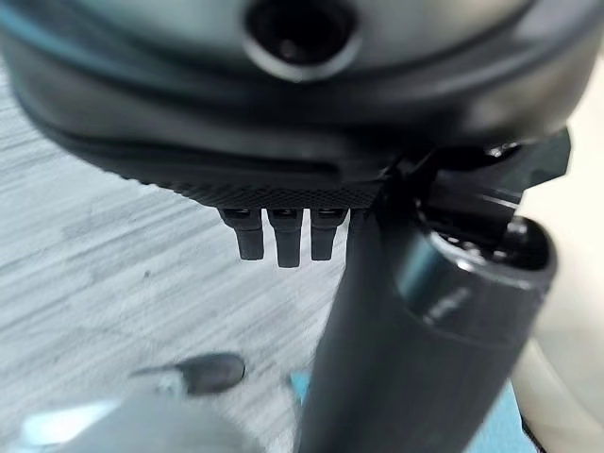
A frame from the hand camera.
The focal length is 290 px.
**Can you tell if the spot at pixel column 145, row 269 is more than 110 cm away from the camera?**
No.

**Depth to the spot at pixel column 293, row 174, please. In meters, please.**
~0.067 m.

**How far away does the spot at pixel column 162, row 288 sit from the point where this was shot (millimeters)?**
~550 mm.

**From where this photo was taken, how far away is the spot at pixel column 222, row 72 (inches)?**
~1.9 in.

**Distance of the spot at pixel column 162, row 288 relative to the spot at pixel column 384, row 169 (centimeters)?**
~58.4 cm.

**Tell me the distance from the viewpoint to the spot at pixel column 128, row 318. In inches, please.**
~20.6 in.

